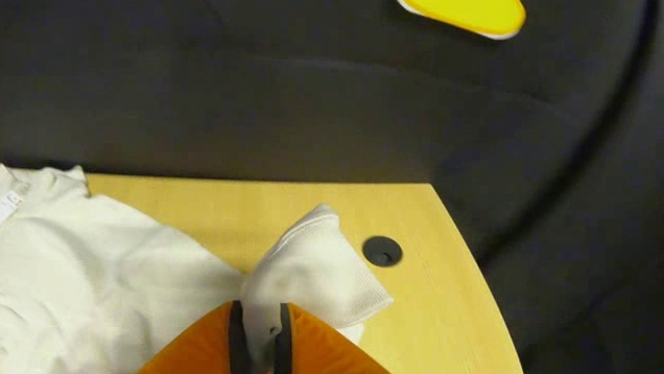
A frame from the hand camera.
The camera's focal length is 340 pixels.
Q1. Quick one: depth of the surface at (170, 323)?
A1. 0.274 m

Q2. camera distance: the surface at (162, 173) less than the surface at (183, 26)? (Y/N)
A2. N

Q3. Q: distance between the surface at (183, 26) and the surface at (175, 19)?
A3. 0.010 m

Q4. What distance is there between the surface at (162, 173) and the surface at (58, 163)?
A4. 0.162 m

Q5. Can you tell if the surface at (200, 200) is closer to the camera than the surface at (175, 19)? (Y/N)
A5. N

Q6. what is distance of the surface at (79, 214) to the camera
A6. 0.327 m

Q7. how far away is the surface at (58, 163) from the camera in this shot
A7. 0.355 m

